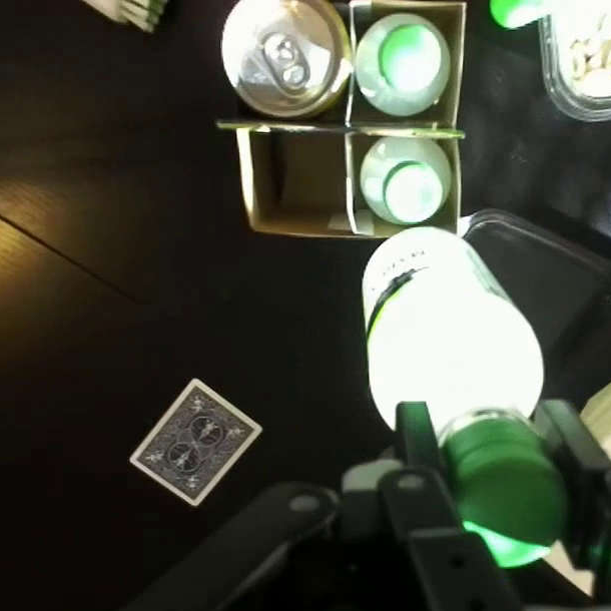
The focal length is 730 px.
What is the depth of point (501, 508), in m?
0.14
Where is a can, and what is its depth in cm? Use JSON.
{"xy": [286, 43], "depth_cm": 32.3}
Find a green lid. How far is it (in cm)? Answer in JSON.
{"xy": [412, 56], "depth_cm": 30.5}
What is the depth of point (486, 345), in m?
0.19
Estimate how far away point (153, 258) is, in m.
0.52
